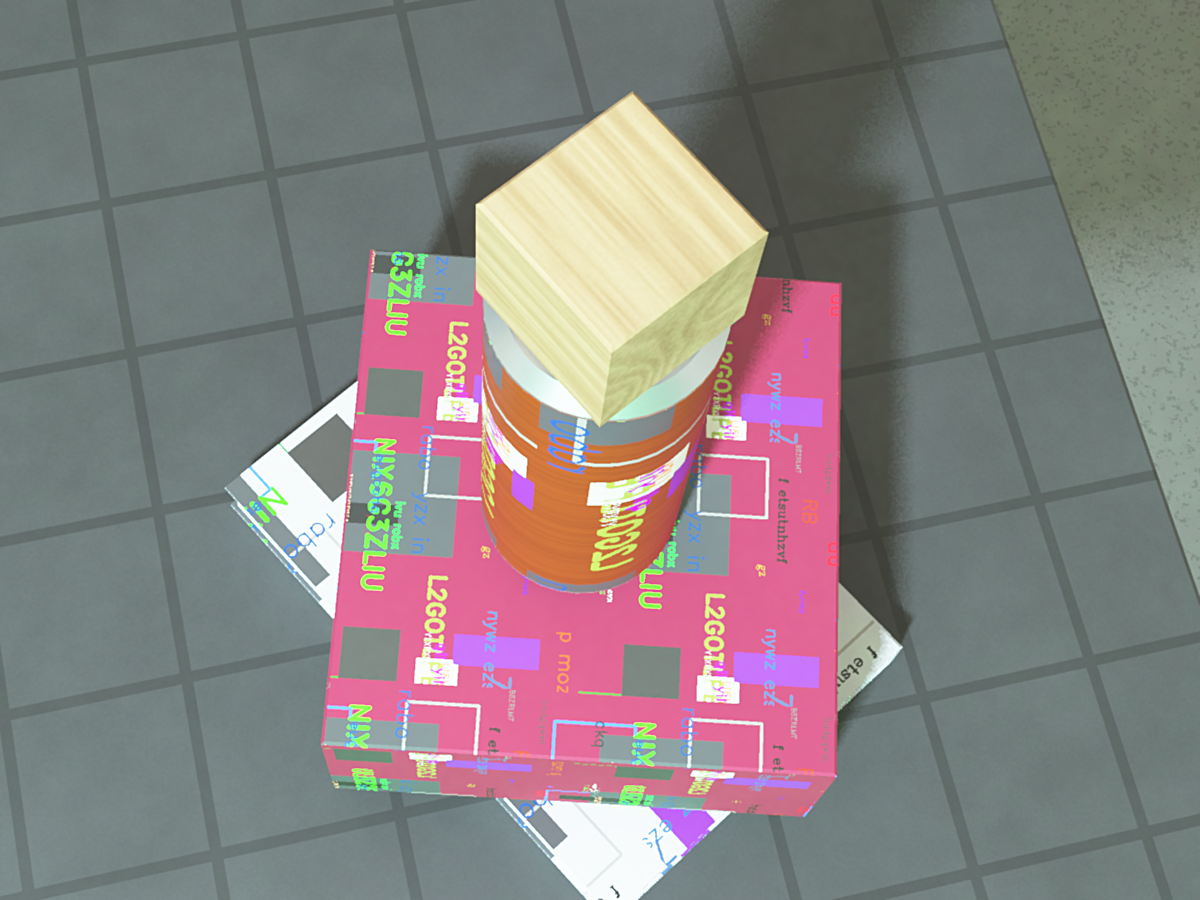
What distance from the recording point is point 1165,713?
62.4 centimetres

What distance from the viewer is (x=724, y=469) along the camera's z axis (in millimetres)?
564

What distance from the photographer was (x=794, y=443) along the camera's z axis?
1.864 feet

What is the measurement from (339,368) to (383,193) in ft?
0.21

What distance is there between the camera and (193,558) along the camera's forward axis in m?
0.62

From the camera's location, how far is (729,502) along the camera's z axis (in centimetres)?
56.1

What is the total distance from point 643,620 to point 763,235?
176 millimetres

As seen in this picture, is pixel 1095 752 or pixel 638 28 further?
pixel 638 28

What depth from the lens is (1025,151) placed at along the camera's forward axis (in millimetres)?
690

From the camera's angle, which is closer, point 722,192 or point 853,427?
point 722,192

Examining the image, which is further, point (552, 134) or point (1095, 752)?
point (552, 134)

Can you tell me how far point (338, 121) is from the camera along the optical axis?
67.9cm

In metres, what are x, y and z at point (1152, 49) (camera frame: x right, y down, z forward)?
(0.487, -0.353, 1.809)

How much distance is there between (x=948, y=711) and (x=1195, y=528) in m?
1.10

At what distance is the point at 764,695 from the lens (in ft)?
1.78

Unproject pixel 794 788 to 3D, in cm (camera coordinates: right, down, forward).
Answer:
(5.2, 9.1, 55.3)

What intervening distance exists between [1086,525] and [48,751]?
1.061ft

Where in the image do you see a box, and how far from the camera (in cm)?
[623,662], 54.3 cm
